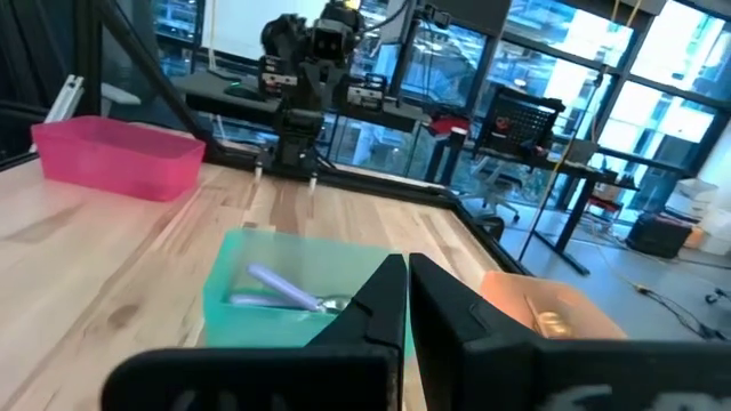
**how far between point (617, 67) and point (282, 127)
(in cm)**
About 453.0 centimetres.

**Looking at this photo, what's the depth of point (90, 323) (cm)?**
Somewhere near 30.0 centimetres.

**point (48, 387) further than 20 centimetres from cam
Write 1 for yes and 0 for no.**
1

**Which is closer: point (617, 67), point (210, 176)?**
That would be point (210, 176).

